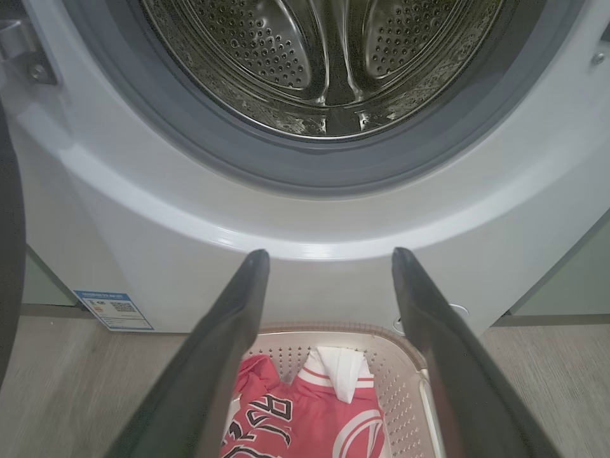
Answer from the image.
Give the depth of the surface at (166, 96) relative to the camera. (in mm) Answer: Roughly 259 mm.
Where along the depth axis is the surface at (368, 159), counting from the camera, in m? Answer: That's 0.297 m.
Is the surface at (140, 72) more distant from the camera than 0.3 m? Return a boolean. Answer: false
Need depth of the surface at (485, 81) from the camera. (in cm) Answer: Approximately 23.7 cm.
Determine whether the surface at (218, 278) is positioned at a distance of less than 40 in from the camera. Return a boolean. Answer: true
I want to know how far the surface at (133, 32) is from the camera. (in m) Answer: About 0.244 m from the camera.
